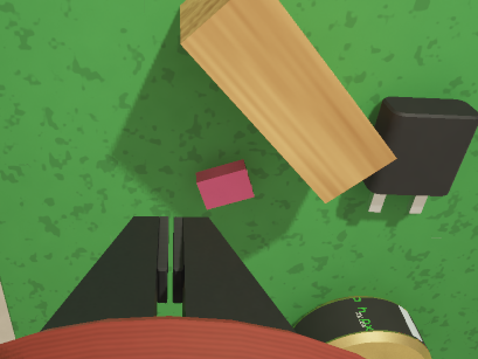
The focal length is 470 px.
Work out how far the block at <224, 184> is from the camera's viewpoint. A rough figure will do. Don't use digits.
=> Twenty-four centimetres
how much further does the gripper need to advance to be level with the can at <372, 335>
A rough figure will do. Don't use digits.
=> Nine centimetres
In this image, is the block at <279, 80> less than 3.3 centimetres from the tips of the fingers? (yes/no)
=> No
